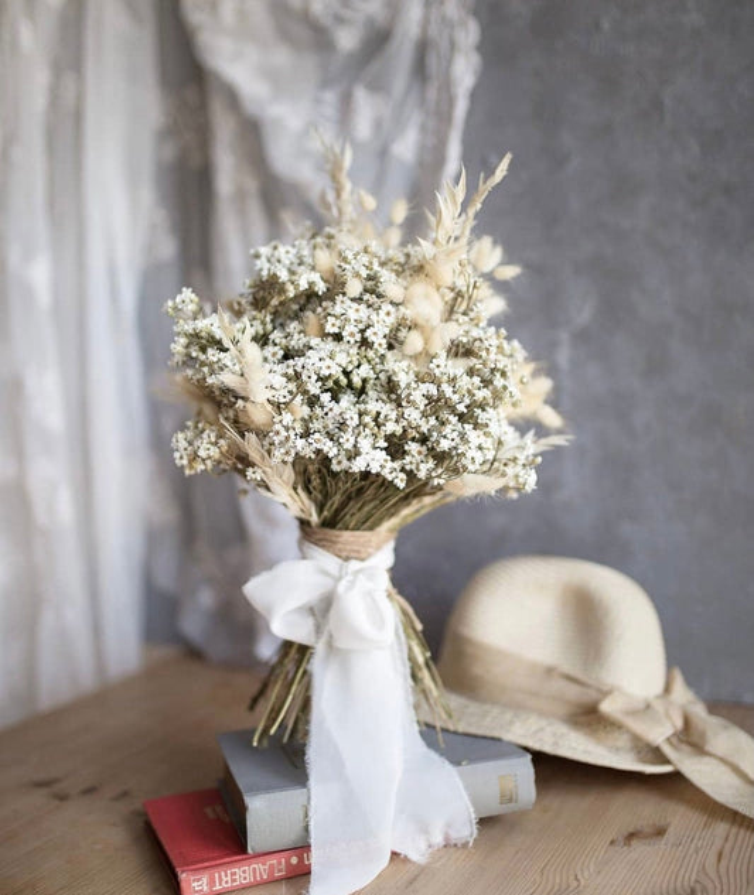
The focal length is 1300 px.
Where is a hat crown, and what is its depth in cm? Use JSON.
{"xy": [565, 621], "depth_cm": 98.8}
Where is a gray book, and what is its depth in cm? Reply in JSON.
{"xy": [283, 784], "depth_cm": 79.7}
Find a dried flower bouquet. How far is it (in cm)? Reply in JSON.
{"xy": [362, 389], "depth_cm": 79.7}
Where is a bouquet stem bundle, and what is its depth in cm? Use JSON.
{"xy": [297, 656], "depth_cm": 84.3}
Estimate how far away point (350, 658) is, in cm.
80.9
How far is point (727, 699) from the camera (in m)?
1.061
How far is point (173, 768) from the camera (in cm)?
96.0
